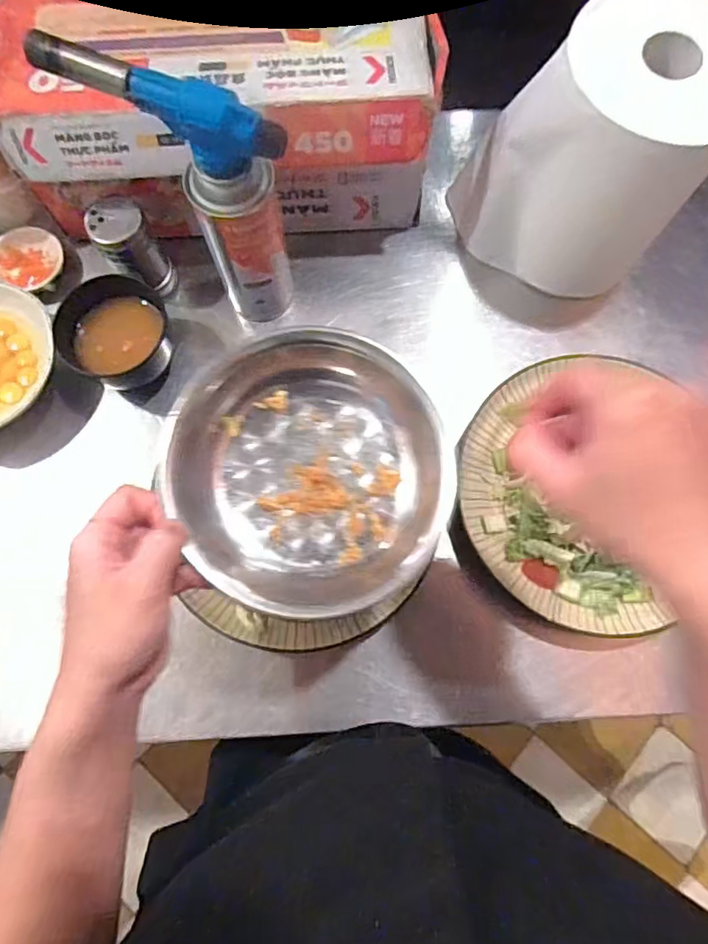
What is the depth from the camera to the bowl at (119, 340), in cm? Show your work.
Edges: (53, 333), (169, 333)
Real size across the line of sight ~ 10.7 cm
Size in the image = 169 - 53 = 116 px
Focal length ~ 570 px
Distance from the camera = focal length * real size / size in the image = 570 * 10.7 / 116 = 52.6 cm
